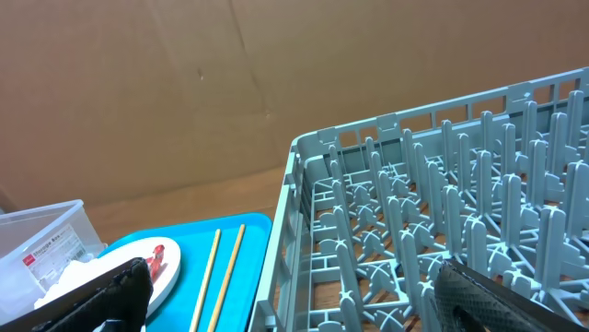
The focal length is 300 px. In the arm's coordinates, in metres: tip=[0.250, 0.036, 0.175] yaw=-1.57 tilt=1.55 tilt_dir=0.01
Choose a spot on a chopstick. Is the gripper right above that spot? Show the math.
Chopstick: at (217, 234)
Going straight down, the gripper lands: below the image
Offset right in the image ≈ -0.175 m
Offset up in the image ≈ 0.296 m
Image right, in the arm's axes = (cos(yaw), sin(yaw)) = (cos(-1.57), sin(-1.57)) = (0.001, -1.000)
Image up, in the arm's axes = (-sin(yaw), cos(yaw)) = (1.000, 0.001)
Move = offset right × image right + offset up × image up = -0.175 × (0.001, -1.000) + 0.296 × (1.000, 0.001) = (0.296, 0.175) m
Goal = tip + move = (0.250, 0.036) + (0.296, 0.175) = (0.546, 0.211) m
Distance to move = √(0.296² + 0.175²) = 0.344 m
Lined up (within 0.02 m)? 0.344 ≥ 0.02, so no
